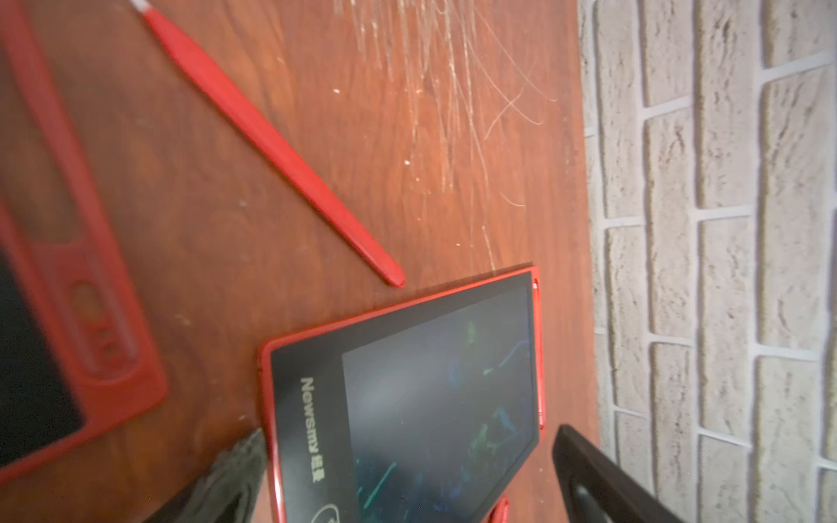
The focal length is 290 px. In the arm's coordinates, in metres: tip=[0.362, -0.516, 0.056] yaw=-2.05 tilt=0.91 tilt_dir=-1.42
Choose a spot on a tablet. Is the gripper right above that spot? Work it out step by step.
Tablet: pixel (407, 399)
Where the gripper would land: (357, 405)
Gap right in the image ≈ 0.029 m
Gap up in the image ≈ -0.005 m, ignoring height (the point only appears above the landing spot because of the viewpoint)
Image right, in the arm's axes = (cos(yaw), sin(yaw)) = (cos(-2.05), sin(-2.05)) = (-0.461, -0.887)
Image up, in the arm's axes = (-sin(yaw), cos(yaw)) = (0.887, -0.461)
Move = gap right * image right + gap up * image up = 0.029 * (-0.461, -0.887) + (-0.005) * (0.887, -0.461) = (-0.018, -0.023) m
Goal = tip + move = (0.362, -0.516) + (-0.018, -0.023) = (0.344, -0.539) m
Length of the move = sqrt((-0.018)^2 + (-0.023)^2) = 0.029 m
Lined up (within 0.02 m)? 0.029 >= 0.02, so no
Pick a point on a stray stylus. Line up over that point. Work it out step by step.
Stray stylus: pixel (272, 145)
Where the gripper would land: (357, 405)
Gap right in the image ≈ -0.033 m
Gap up in the image ≈ 0.088 m
Image right, in the arm's axes = (cos(yaw), sin(yaw)) = (cos(-2.05), sin(-2.05)) = (-0.461, -0.887)
Image up, in the arm's axes = (-sin(yaw), cos(yaw)) = (0.887, -0.461)
Move = gap right * image right + gap up * image up = -0.033 * (-0.461, -0.887) + 0.088 * (0.887, -0.461) = (0.093, -0.011) m
Goal = tip + move = (0.362, -0.516) + (0.093, -0.011) = (0.455, -0.527) m
Length of the move = sqrt(0.093^2 + (-0.011)^2) = 0.094 m
Lined up before moving (within 0.02 m)? 0.094 >= 0.02, so no
